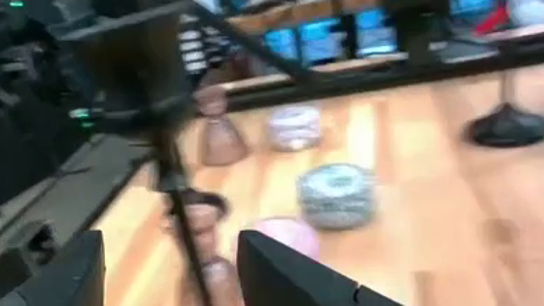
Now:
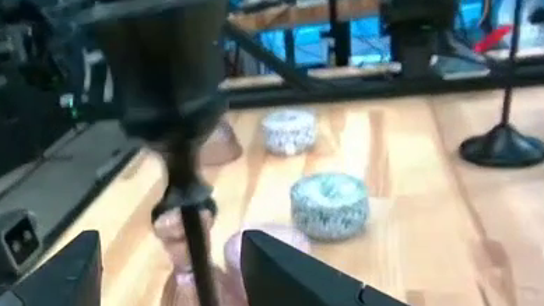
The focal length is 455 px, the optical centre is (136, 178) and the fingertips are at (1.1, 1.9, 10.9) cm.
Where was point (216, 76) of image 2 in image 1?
[179, 77]
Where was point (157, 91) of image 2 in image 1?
[131, 95]
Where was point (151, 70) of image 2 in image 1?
[124, 77]
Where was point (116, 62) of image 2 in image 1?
[102, 72]
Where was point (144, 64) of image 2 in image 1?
[116, 73]
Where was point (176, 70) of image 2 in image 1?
[145, 76]
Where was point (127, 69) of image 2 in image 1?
[108, 78]
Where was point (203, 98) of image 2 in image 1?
[172, 98]
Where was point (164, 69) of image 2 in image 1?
[139, 76]
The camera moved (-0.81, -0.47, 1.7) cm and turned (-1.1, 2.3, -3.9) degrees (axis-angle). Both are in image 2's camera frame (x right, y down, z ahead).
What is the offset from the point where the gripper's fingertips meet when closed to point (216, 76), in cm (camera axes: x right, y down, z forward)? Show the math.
Match in image 1: (179, 77)
Lens distortion: small
Corrected for the turn = (179, 77) rotated by (1.1, -2.3, 3.9) degrees = (168, 71)
Disparity in x = 168 - 216 = -48 px
Pixels from centre = 168 - 136 = 32 px
Depth = (focal length · move right - pixels from centre · move ahead) / disparity = (455 · (-0.81) - 32 · 1.7) / (-48) = (-368.55 - 54.4) / (-48) = -422.95 / (-48) = 8.8 cm
Right of the camera = (x - centre x) · depth / focal length = (216 - 136) · 8.8 / 455 = 1.5 cm
Down from the camera = (y - centre y) · depth / focal length = (76 - 178) · 8.8 / 455 = -2.0 cm
From the fingertips = (right, down, depth) - fingertips = (1.5, -2.0, 8.8) - (1.1, 1.9, 10.9) = (0.4, -3.9, -2.1) cm
Would closing now pinch that exact spot? no
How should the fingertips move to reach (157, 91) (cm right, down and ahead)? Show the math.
Match in image 1: (131, 95)
Lens distortion: small
Corrected for the turn = (131, 95) rotated by (1.1, -2.3, 3.9) degrees = (119, 85)
Disparity in x = 119 - 157 = -38 px
Pixels from centre = 119 - 136 = -17 px
Depth = (focal length · move right - pixels from centre · move ahead) / disparity = (455 · (-0.81) - (-17) · 1.7) / (-38) = (-368.55 - (-28.9)) / (-38) = -339.65 / (-38) = 8.9 cm
Right of the camera = (x - centre x) · depth / focal length = (157 - 136) · 8.9 / 455 = 0.4 cm
Down from the camera = (y - centre y) · depth / focal length = (91 - 178) · 8.9 / 455 = -1.7 cm
From the fingertips = (right, down, depth) - fingertips = (0.4, -1.7, 8.9) - (1.1, 1.9, 10.9) = (-0.7, -3.6, -2.0) cm
Would closing now pinch that exact spot? no
